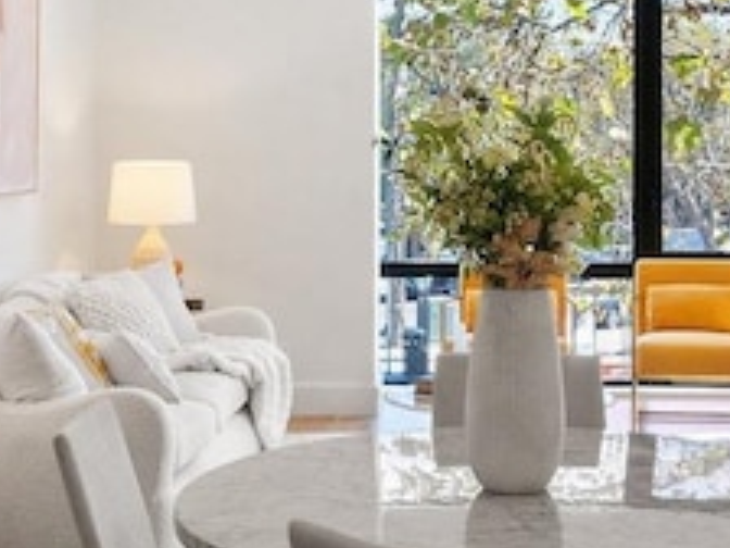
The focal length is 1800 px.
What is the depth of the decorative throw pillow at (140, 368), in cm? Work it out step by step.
Edges: (88, 335), (180, 401)
Actual size ≈ 36.0 cm
Apparent size = √((180 - 88)² + (401 - 335)²) = 113 px
Distance = focal length × actual size / apparent size = 1800 × 36.0 / 113 = 573.5 cm
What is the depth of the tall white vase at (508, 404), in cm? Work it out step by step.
Edges: (514, 288), (514, 496)
Actual size ≈ 34.1 cm
Apparent size = 496 - 288 = 208 px
Distance = focal length × actual size / apparent size = 1800 × 34.1 / 208 = 295.1 cm
